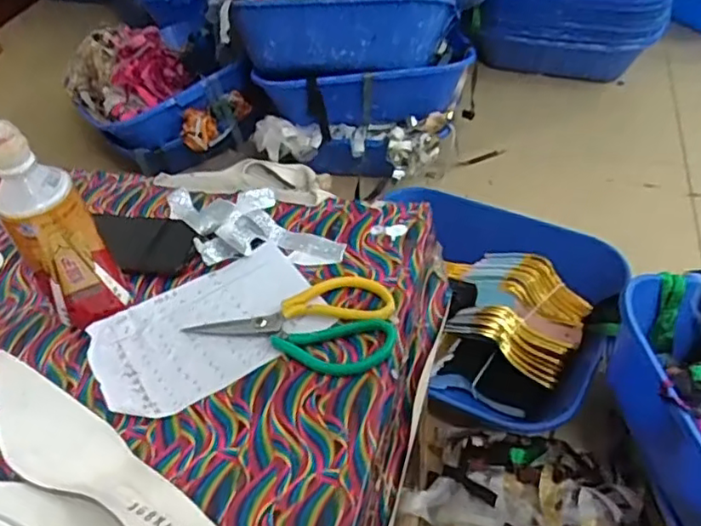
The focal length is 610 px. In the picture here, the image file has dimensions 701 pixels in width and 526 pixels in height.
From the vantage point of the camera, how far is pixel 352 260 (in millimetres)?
615

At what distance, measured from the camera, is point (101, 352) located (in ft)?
1.790

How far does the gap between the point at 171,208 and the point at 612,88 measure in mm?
2111

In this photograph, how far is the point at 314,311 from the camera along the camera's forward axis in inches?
22.02

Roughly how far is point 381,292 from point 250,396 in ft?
0.510

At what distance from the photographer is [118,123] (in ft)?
5.878

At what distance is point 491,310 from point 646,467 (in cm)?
39.5

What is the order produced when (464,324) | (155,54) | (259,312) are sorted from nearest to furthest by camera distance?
(259,312)
(464,324)
(155,54)

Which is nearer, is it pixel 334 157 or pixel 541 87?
pixel 334 157

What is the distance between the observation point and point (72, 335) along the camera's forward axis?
0.568 m

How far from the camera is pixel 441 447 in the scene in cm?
124.7

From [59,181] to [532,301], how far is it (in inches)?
40.94

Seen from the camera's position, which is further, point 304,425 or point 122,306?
point 122,306

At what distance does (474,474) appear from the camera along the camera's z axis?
111.5cm

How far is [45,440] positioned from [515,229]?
1.133 metres

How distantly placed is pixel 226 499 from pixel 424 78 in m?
1.452

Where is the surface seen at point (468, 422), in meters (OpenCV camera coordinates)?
(0.239, 0.326, 1.251)

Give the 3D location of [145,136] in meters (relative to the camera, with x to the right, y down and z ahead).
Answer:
(-0.608, -0.374, 1.806)

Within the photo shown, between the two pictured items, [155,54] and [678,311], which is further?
[155,54]

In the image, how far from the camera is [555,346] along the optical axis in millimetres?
1213

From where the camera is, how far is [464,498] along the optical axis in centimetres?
106.7

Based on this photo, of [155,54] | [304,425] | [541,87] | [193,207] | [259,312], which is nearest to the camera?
[304,425]

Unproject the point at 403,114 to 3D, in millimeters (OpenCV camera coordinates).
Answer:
(154, -435, 1816)
